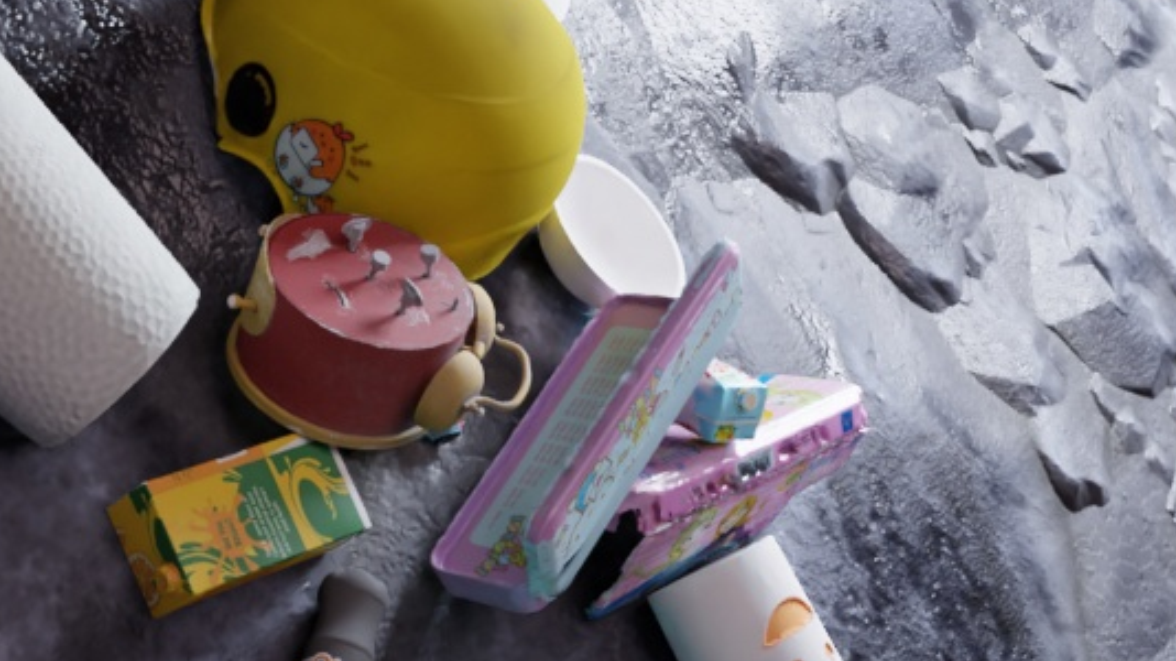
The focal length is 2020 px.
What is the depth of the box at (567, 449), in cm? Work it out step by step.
Opposite edges: (724, 242), (479, 602)
True size ≈ 22.9 cm
Apparent size = √((724 − 479)² + (602 − 242)²) = 435 px
Depth = focal length × true size ÷ apparent size = 2020 × 22.9 ÷ 435 = 106.3 cm
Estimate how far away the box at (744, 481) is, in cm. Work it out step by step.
Opposite edges: (589, 616), (859, 389)
True size ≈ 20.6 cm
Apparent size = √((859 − 589)² + (616 − 389)²) = 353 px
Depth = focal length × true size ÷ apparent size = 2020 × 20.6 ÷ 353 = 117.9 cm
